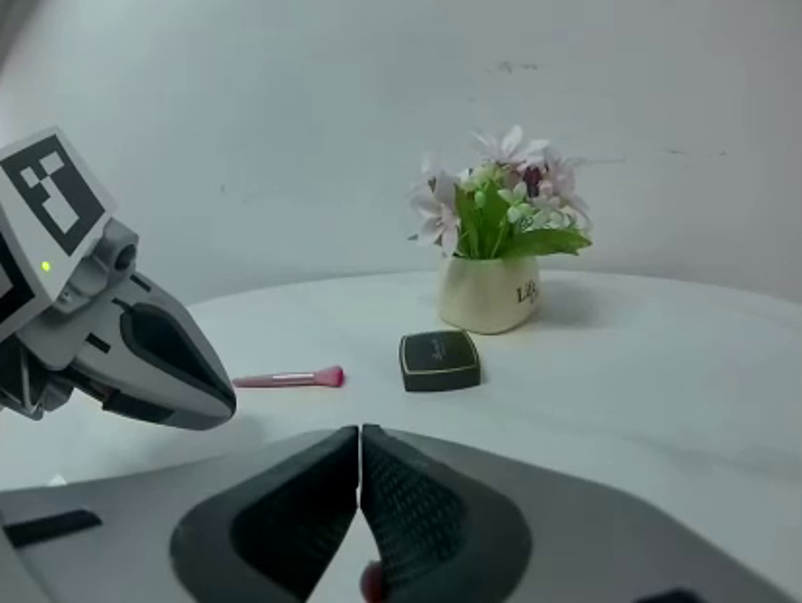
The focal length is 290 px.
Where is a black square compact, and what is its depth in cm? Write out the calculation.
Location: (438, 361)
Edges: (399, 364), (479, 357)
Apparent span = sqrt((479 - 399)^2 + (364 - 357)^2) = 80 px
Actual span ≈ 6.4 cm
Depth = focal length * actual span / apparent span = 290 * 6.4 / 80 = 23.2 cm
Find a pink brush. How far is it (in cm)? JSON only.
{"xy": [291, 380], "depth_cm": 26.0}
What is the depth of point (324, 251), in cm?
54.9
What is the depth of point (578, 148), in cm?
36.3
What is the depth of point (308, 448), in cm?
9.3
